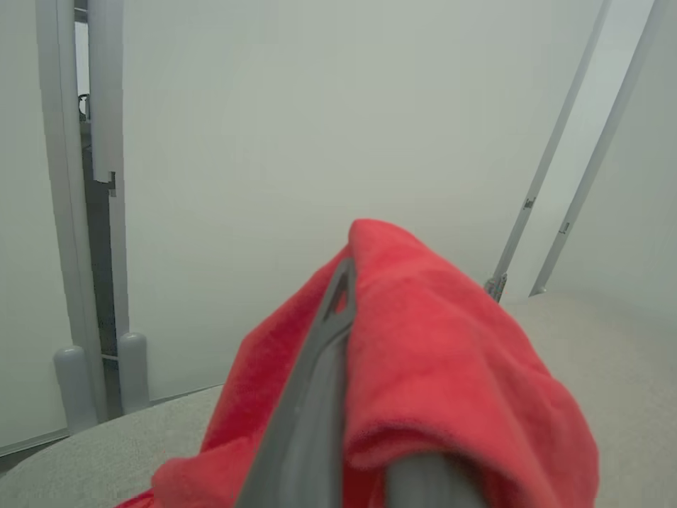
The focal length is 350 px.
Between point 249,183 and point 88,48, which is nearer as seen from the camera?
point 88,48

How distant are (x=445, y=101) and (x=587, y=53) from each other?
53.7cm

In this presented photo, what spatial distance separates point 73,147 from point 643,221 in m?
1.152

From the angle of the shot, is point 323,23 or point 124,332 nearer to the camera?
point 323,23

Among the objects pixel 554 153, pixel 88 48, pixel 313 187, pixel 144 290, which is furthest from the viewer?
pixel 554 153

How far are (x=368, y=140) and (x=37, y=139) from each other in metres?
0.465

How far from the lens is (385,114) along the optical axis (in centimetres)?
62.6

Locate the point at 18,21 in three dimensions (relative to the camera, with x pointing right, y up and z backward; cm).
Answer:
(-32.2, 23.4, -34.9)

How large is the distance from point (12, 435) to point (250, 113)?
602 millimetres

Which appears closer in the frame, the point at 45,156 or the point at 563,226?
the point at 45,156

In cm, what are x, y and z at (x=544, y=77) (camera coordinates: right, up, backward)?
(50.9, 43.9, -80.7)

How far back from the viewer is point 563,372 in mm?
444

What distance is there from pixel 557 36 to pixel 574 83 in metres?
0.187

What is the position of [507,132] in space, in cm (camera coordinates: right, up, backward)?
(42.2, 30.6, -83.2)

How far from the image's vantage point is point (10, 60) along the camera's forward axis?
1.179 ft

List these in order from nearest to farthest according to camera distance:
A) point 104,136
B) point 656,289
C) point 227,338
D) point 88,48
point 88,48
point 104,136
point 227,338
point 656,289

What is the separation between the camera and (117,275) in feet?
1.711

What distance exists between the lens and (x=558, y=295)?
0.704m

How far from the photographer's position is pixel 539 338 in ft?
1.714

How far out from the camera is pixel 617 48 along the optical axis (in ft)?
2.626

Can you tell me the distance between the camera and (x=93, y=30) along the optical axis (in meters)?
0.383

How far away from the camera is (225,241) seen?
58.5cm

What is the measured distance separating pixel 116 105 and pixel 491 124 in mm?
732
